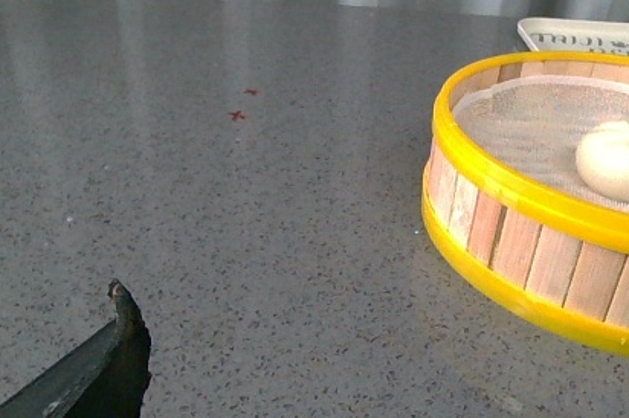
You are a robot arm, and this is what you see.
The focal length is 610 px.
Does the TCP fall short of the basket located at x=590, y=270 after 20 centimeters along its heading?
No
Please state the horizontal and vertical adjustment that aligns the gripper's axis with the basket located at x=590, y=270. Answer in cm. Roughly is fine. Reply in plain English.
The alignment correction needed for the basket located at x=590, y=270 in the tool frame is 9 centimeters to the right and 8 centimeters down.
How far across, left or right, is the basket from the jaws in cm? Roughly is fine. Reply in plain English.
The side-to-side move that centers the gripper on the basket is 9 centimeters to the right.
